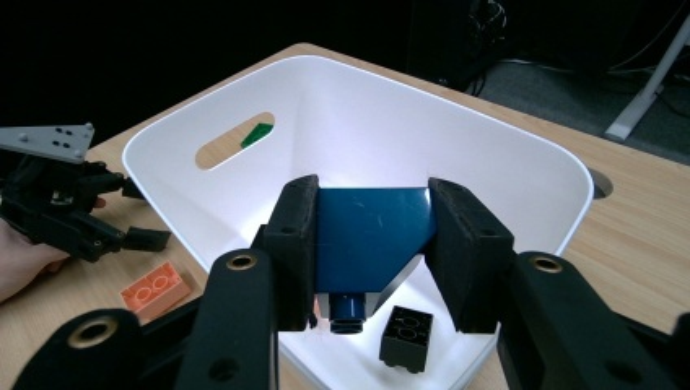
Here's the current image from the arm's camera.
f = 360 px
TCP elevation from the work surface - 19.8 cm
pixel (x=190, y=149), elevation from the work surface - 11.6 cm
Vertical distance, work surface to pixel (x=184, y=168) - 10.4 cm
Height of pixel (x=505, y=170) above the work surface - 11.8 cm
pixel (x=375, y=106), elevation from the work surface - 12.2 cm
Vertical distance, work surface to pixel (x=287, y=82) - 13.0 cm
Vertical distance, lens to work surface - 28.4 cm
